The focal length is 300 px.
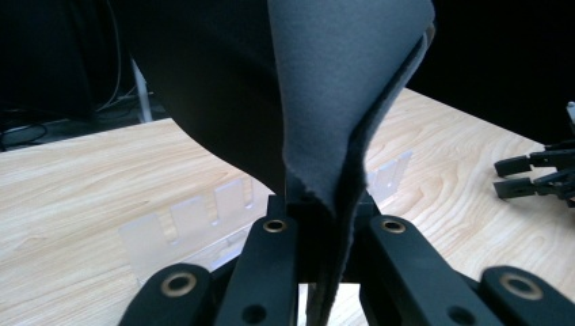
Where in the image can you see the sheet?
(339, 88)

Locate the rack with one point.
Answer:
(190, 220)

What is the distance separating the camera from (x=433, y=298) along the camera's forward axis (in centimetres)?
5.1

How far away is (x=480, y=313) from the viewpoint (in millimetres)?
48

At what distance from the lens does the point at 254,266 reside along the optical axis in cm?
6.0

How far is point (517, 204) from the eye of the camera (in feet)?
1.566

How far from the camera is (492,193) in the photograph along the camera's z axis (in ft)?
1.627

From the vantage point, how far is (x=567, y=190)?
1.355ft

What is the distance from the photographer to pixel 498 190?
0.483 meters

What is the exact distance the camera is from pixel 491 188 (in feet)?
1.663
